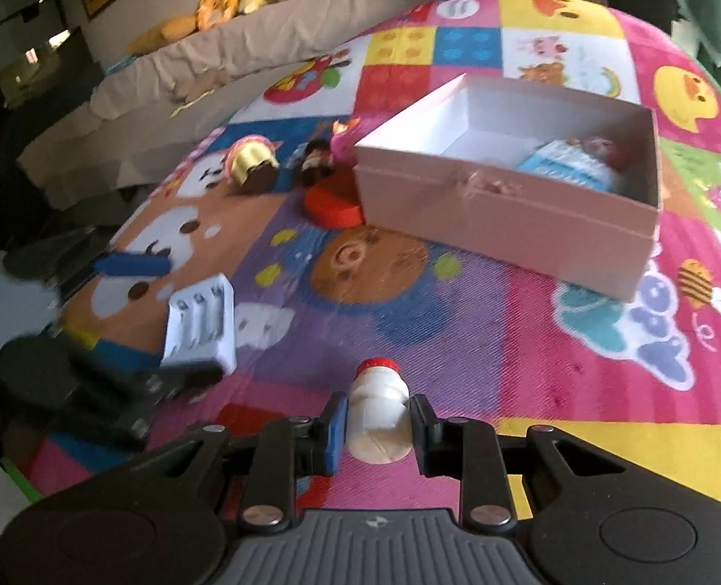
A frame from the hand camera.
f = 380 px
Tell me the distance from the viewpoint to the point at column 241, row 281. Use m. 0.276 m
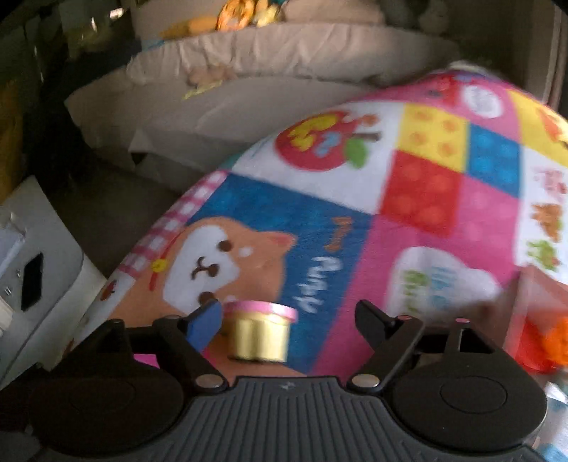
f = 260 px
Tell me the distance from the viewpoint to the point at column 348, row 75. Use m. 0.909 m
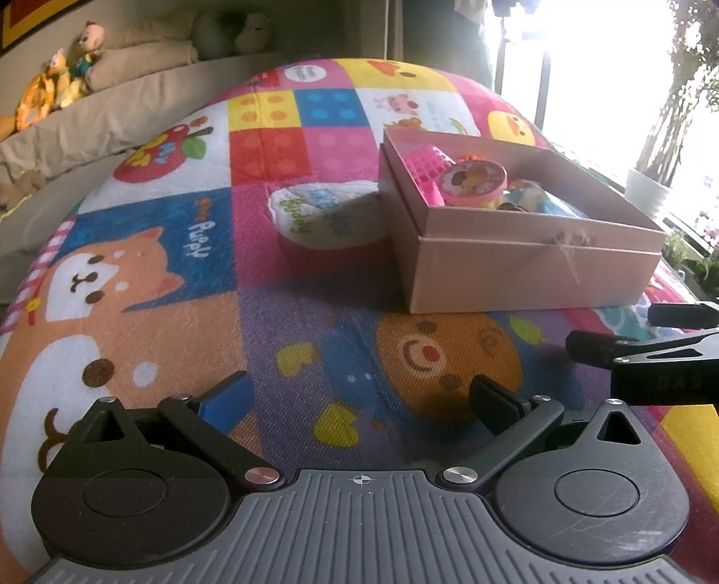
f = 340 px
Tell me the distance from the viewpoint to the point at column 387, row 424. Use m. 0.140 m
